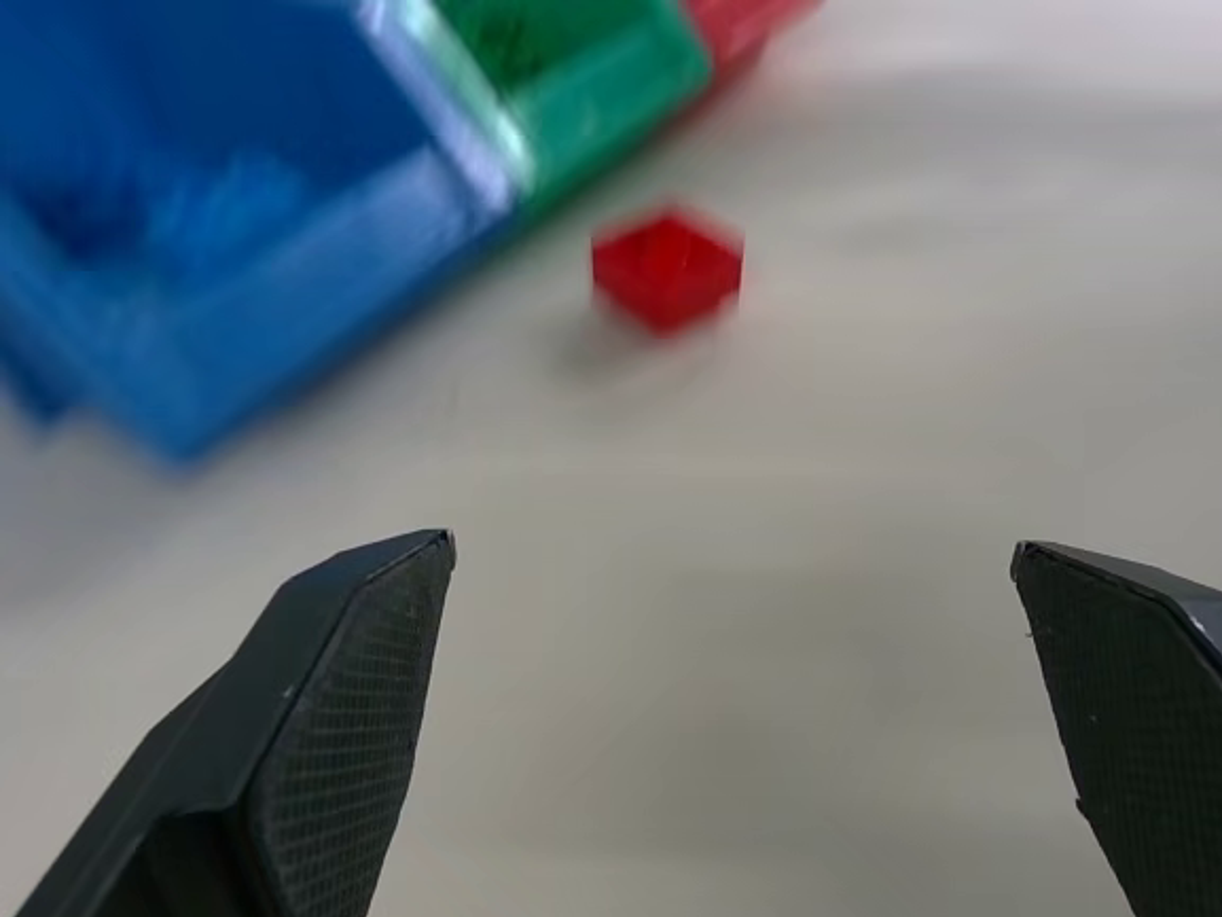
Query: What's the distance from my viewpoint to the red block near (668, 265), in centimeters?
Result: 24 cm
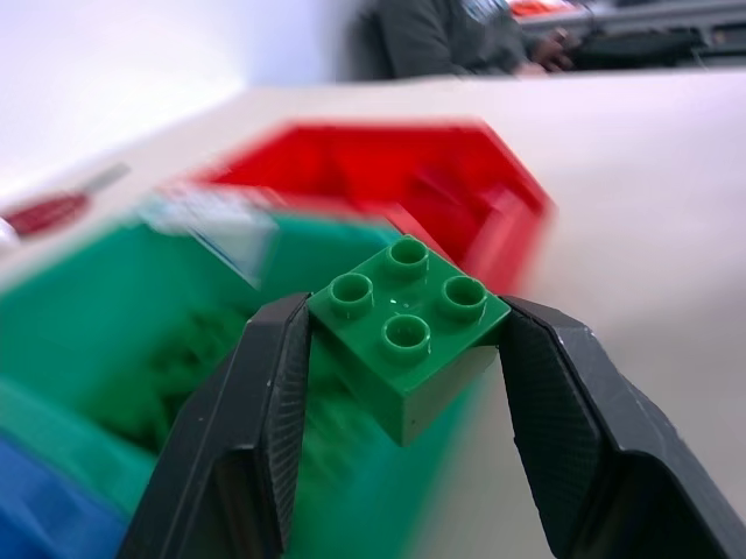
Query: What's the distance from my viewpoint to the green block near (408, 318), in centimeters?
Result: 9 cm
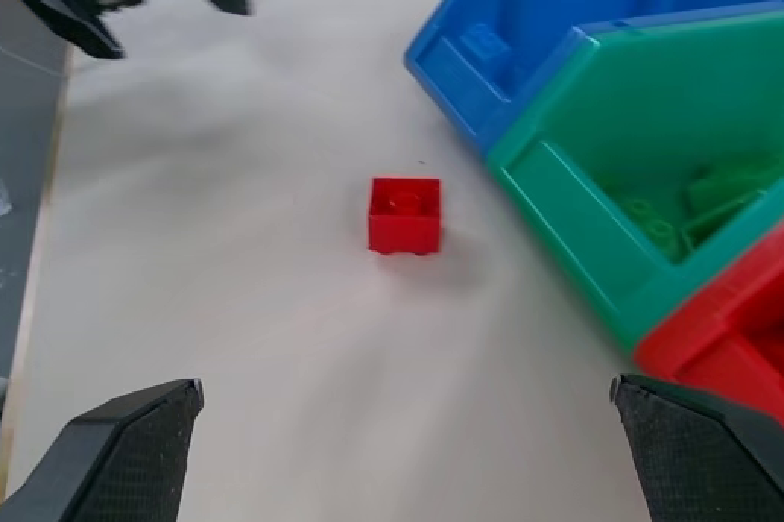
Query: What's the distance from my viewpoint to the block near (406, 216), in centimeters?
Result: 26 cm
